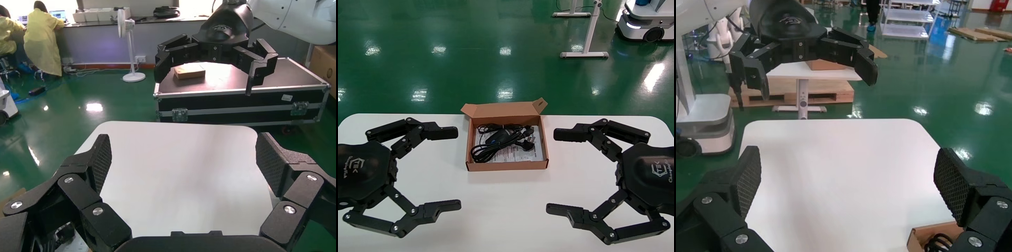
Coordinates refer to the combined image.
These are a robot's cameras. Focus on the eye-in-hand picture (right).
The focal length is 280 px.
Query: Tell me how far it is between the box at pixel (x=928, y=235) and the spot at (x=844, y=161).
Result: about 1.0ft
Query: Quick one: depth of the spot at (x=896, y=111)?
Result: about 8.2ft
Query: What's the distance from my viewpoint to the box at pixel (x=928, y=235)?
Result: about 1.6ft
Query: Compute the depth of the spot at (x=903, y=178) in camera coordinates.
Result: about 2.2ft
Query: Say which is nearer to the lens: the spot at (x=686, y=140) or the spot at (x=938, y=66).
Result: the spot at (x=686, y=140)
